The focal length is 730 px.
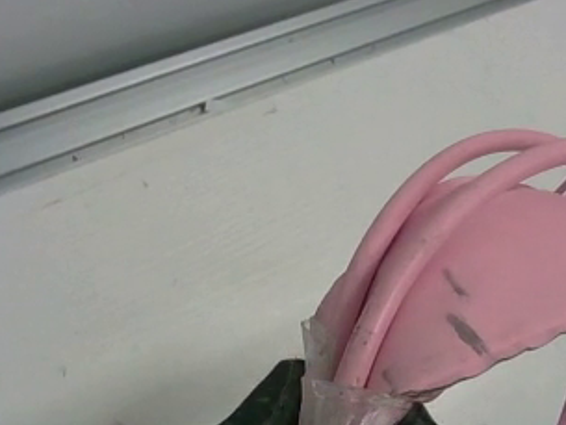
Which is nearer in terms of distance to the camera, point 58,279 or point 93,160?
point 58,279

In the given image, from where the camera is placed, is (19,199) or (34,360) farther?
(19,199)

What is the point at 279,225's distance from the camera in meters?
0.50

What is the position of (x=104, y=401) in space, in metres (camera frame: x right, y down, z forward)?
(-0.105, 0.113, 0.434)

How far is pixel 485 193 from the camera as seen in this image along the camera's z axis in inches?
5.30

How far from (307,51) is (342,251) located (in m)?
0.17

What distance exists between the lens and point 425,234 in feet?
0.42

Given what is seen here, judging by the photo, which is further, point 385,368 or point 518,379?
point 518,379

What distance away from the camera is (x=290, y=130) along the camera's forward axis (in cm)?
52.7

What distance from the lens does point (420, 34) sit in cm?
59.1

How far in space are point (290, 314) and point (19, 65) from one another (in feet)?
0.78

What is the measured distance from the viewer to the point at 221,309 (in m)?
0.47

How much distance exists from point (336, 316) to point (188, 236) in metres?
0.36

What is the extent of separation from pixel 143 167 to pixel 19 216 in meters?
0.08

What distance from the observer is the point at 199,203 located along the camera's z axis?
492 millimetres

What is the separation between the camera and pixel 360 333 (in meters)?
0.12

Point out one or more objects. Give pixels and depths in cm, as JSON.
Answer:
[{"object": "headband", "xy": [529, 260], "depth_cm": 13.1}, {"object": "metal rail", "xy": [214, 65], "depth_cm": 55.4}]

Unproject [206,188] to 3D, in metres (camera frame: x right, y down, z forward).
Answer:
(-0.049, -0.015, 0.497)
